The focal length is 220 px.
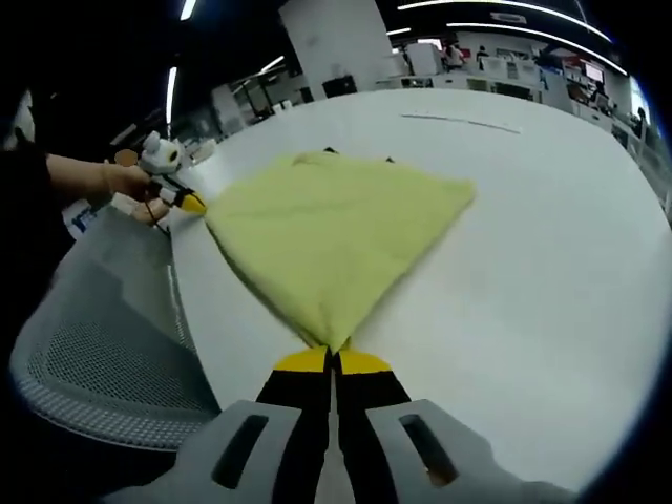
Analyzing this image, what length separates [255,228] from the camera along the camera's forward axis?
242 millimetres

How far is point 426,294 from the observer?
13.4 cm

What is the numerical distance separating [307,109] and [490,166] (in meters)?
1.133

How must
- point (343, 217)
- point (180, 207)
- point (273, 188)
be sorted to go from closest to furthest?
point (343, 217)
point (273, 188)
point (180, 207)

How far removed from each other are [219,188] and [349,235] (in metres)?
0.402

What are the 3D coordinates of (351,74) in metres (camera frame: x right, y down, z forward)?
(0.235, -2.311, 2.210)

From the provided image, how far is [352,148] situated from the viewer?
35.8 cm

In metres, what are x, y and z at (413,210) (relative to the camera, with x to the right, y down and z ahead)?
(0.070, -0.036, 0.183)

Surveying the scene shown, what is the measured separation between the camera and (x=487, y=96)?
0.531m

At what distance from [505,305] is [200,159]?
1546mm

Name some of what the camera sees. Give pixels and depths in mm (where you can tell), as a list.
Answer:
- garment (337, 226): 198 mm
- grey mesh chair (95, 347)

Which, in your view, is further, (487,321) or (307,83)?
(307,83)

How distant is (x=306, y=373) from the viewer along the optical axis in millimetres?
84

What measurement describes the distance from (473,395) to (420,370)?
35 millimetres

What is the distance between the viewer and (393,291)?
143 millimetres

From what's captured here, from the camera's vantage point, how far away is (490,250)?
0.138m

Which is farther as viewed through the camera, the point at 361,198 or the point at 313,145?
the point at 313,145

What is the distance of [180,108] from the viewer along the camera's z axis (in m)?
3.484
